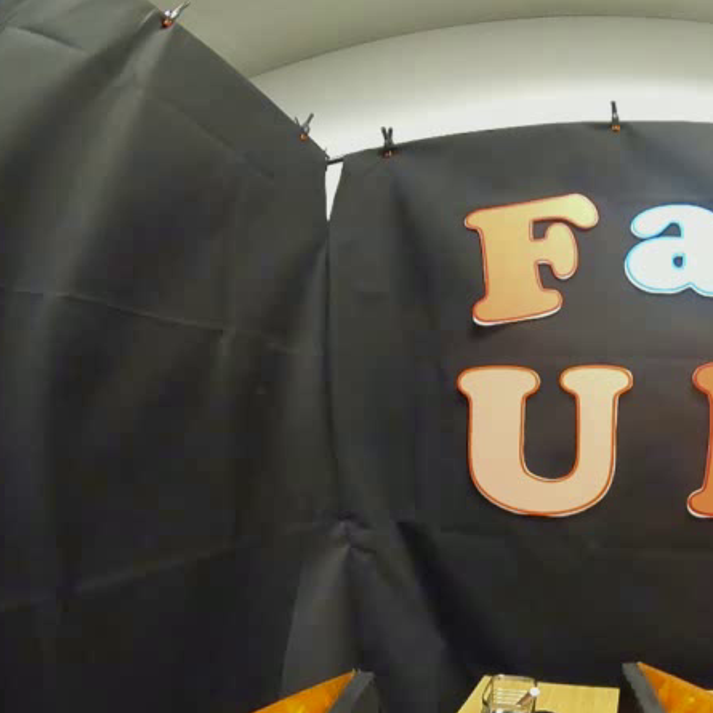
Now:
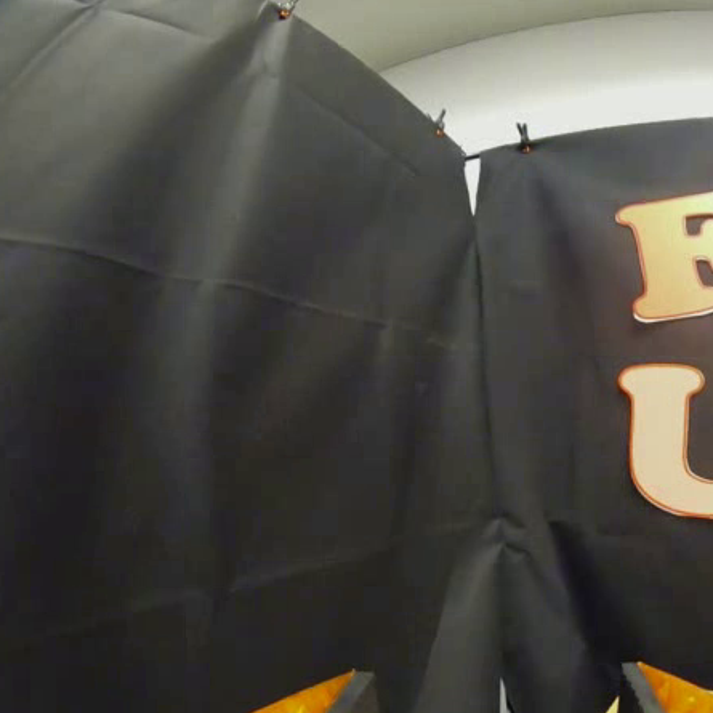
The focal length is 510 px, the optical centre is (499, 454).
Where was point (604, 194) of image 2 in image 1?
[459, 199]
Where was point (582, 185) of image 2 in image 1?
[437, 189]
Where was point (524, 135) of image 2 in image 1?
[388, 139]
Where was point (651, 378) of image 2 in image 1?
[488, 380]
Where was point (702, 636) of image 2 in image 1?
[551, 631]
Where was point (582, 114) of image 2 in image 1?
[449, 118]
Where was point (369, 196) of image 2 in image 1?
[220, 200]
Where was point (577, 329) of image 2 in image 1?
[422, 332]
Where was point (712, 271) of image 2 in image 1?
[553, 274]
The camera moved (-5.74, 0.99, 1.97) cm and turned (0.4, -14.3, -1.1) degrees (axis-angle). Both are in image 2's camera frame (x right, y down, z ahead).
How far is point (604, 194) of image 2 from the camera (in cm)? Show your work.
In image 1: (459, 199)
Lens distortion: too large to triangulate
Depth ≈ 84.5 cm
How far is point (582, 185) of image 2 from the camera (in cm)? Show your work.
In image 1: (437, 189)
Lens distortion: too large to triangulate
Depth ≈ 87.2 cm
